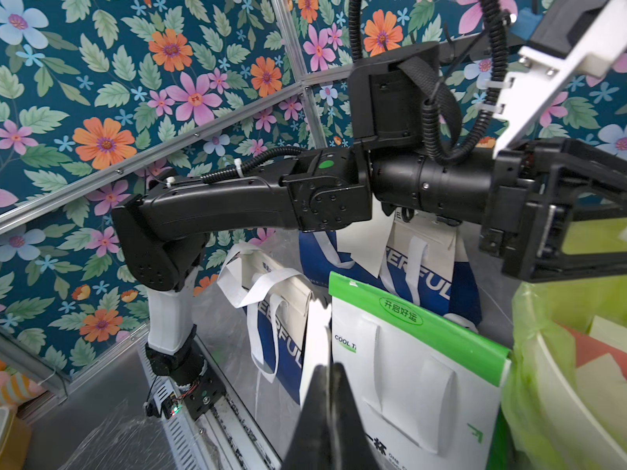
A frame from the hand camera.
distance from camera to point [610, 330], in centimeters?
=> 27.1 cm.
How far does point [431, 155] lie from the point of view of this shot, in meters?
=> 0.186 m.
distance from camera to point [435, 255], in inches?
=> 14.3 in.
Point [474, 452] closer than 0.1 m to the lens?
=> No.
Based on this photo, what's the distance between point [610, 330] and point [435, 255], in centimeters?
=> 18.5 cm.
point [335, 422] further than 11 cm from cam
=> No.
